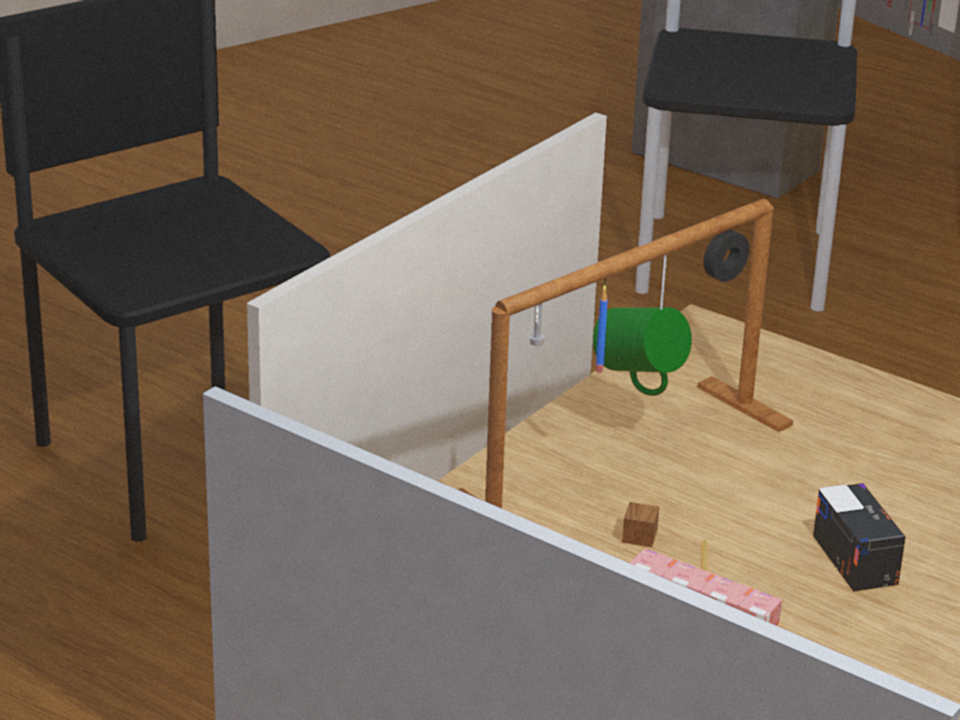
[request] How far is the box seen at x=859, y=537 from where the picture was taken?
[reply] Maybe 2.73 m.
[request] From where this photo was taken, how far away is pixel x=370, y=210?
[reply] 5.08 m.
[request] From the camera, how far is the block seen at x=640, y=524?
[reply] It's 2.82 m away.
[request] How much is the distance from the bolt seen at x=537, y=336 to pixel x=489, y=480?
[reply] It comes to 0.20 m.
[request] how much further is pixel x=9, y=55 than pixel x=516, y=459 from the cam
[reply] Pixel x=9, y=55 is 0.75 m farther back.
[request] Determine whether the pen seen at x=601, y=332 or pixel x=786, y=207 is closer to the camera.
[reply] The pen seen at x=601, y=332 is the nearer one.
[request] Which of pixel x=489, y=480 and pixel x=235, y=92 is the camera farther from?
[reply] I'd go with pixel x=235, y=92.
